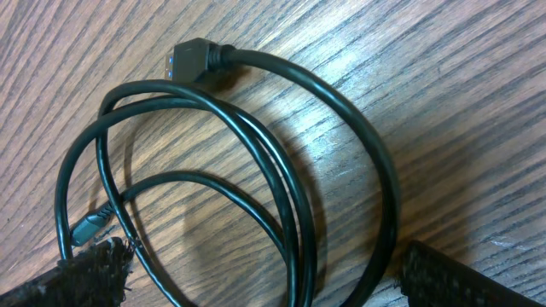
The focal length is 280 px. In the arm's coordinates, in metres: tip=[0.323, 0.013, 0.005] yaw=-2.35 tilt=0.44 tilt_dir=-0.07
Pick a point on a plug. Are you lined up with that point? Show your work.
Plug: pixel (196, 64)
Spot straight below the gripper: (278, 242)
Gap right in the image ≈ -0.033 m
Gap up in the image ≈ 0.067 m
Image right, in the arm's axes = (cos(yaw), sin(yaw)) = (cos(-2.35), sin(-2.35)) = (-0.703, -0.711)
Image up, in the arm's axes = (-sin(yaw), cos(yaw)) = (0.711, -0.703)
Move = gap right × image right + gap up × image up = -0.033 × (-0.703, -0.711) + 0.067 × (0.711, -0.703) = (0.071, -0.024) m
Goal = tip + move = (0.323, 0.013) + (0.071, -0.024) = (0.394, -0.011) m
Distance to move = √(0.071² + (-0.024)²) = 0.075 m
Lined up (within 0.02 m)? 0.075 ≥ 0.02, so no
